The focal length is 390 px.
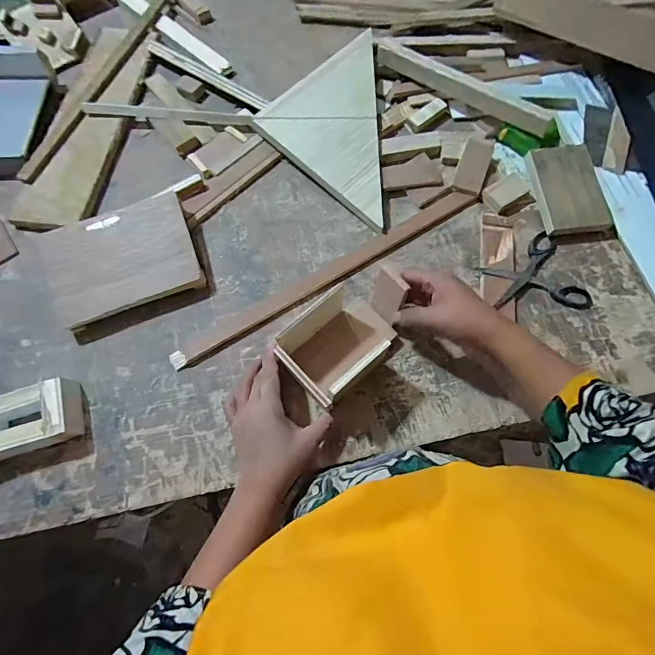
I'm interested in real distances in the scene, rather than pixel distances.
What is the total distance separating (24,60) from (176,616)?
2.477 ft

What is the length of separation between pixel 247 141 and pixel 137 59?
0.827 feet

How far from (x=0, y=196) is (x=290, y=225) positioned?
16.42 inches

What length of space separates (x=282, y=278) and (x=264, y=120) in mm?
241

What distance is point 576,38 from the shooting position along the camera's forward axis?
2.024 feet

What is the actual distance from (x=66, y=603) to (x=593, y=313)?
5.463 ft

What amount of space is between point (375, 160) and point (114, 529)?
4.015 ft

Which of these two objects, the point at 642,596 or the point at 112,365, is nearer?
the point at 642,596

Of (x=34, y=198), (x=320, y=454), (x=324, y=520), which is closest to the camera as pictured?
(x=324, y=520)

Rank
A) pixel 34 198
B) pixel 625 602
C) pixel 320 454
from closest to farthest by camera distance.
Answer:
pixel 625 602
pixel 320 454
pixel 34 198

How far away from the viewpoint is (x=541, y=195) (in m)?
0.537

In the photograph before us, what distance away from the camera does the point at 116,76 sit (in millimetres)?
626

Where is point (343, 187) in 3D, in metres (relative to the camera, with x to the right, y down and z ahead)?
(0.022, -0.193, 0.543)

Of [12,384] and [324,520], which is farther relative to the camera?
[12,384]

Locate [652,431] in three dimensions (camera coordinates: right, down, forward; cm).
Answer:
(25.7, 8.3, 31.0)

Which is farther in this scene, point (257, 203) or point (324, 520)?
point (257, 203)

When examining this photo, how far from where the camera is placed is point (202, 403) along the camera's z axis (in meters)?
0.464

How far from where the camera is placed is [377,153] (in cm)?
55.6

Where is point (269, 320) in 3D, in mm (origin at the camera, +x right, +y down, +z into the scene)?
(-72, -9, 491)

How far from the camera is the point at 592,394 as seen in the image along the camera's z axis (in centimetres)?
34.0

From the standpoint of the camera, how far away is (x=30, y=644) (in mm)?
1149

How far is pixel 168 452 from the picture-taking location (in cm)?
44.9

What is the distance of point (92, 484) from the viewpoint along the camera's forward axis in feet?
1.439
